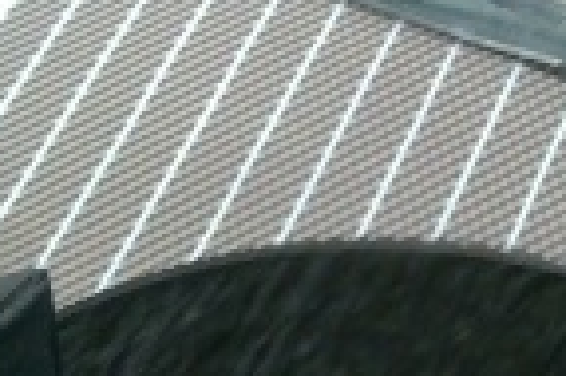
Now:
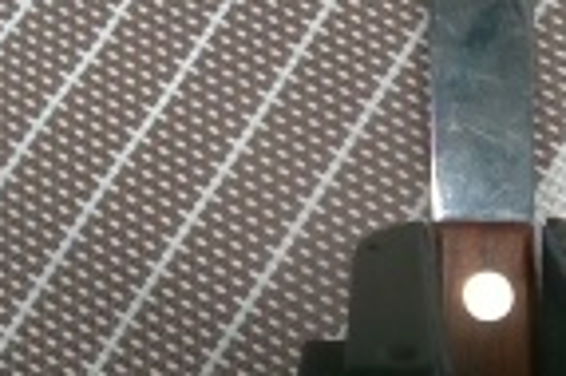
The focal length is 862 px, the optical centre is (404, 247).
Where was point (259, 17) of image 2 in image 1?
out of view
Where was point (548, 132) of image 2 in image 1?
out of view
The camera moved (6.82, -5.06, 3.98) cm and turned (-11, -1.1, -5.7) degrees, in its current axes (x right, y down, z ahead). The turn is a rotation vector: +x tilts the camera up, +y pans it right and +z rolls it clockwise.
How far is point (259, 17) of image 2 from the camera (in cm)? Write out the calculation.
Match in image 1: out of view, so can't triangulate
Estimated depth ≈ 12.0 cm
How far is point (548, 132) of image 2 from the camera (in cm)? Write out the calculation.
Match in image 1: out of view, so can't triangulate
Estimated depth ≈ 11.0 cm
